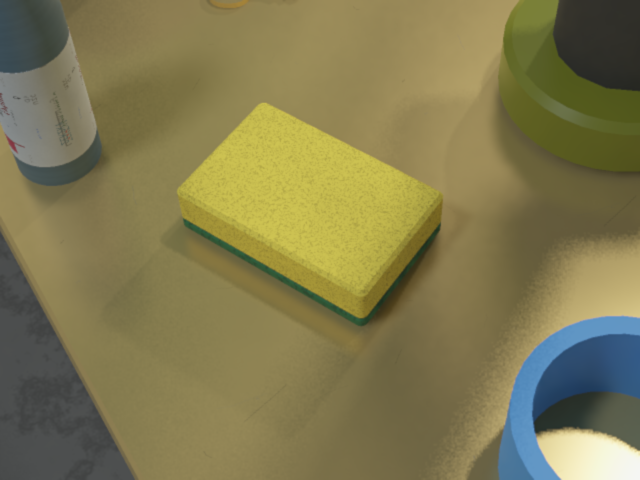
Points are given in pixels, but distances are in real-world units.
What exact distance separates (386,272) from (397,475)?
0.089m

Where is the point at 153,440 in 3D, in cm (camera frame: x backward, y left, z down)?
(-49.1, 7.1, 8.5)

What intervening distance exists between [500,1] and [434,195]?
0.165 metres

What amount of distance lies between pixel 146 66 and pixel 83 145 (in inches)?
3.03

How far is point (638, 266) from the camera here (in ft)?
1.755

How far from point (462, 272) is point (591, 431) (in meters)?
0.095

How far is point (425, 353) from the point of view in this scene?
0.512 m

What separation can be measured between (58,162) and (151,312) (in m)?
0.092

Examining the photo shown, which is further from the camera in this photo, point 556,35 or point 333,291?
point 556,35

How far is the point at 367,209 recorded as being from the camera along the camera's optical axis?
20.66 inches

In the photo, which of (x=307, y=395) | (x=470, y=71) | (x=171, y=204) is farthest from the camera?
(x=470, y=71)

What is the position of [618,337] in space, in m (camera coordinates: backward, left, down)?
(-0.461, -0.119, 0.039)

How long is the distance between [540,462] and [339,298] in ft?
0.409

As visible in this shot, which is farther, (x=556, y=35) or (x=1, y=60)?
(x=556, y=35)

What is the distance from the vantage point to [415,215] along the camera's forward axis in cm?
52.2

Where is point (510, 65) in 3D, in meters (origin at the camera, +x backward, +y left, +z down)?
(-0.568, -0.094, -0.086)

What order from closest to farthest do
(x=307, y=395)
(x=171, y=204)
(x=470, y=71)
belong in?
(x=307, y=395)
(x=171, y=204)
(x=470, y=71)

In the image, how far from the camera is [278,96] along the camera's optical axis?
60.4cm

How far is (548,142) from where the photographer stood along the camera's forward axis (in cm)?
56.7

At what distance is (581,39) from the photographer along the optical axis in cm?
54.2

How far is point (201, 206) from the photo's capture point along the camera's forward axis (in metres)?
0.531

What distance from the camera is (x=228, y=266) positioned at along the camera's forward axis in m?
0.543

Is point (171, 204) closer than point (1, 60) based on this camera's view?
No
